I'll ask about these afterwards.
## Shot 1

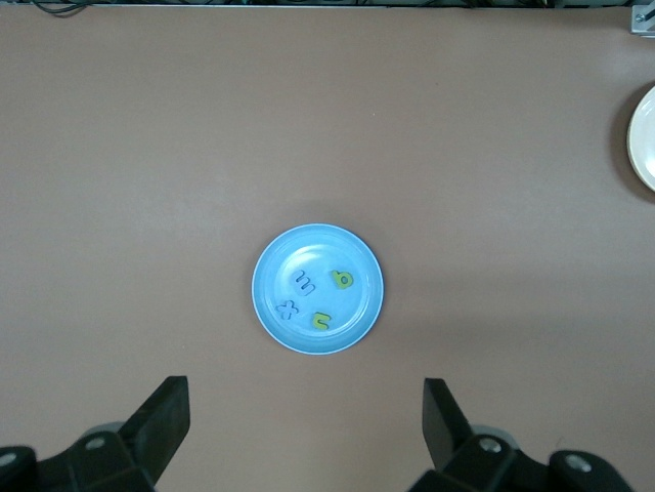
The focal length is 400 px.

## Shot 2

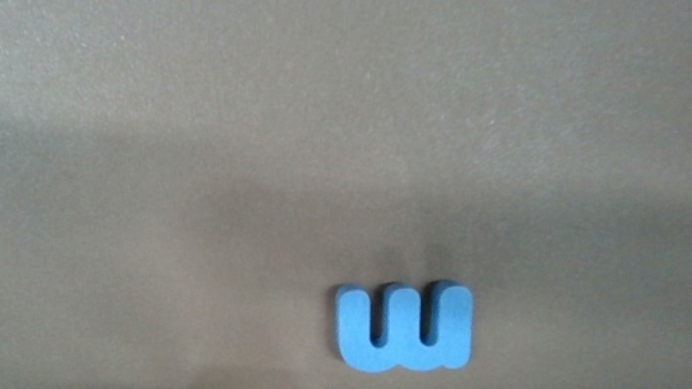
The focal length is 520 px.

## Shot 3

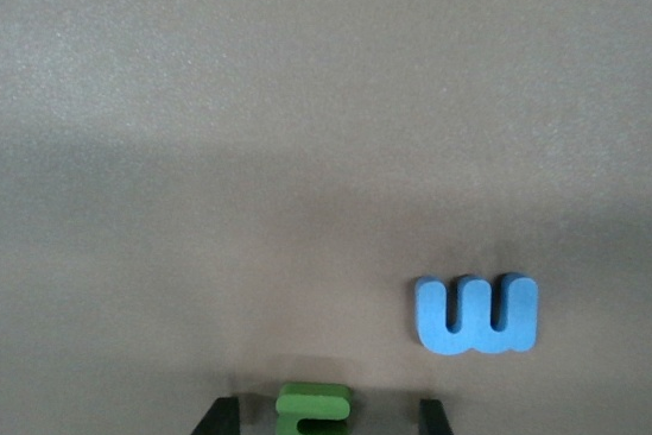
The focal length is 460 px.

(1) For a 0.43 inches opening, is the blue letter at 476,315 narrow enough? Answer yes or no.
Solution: no
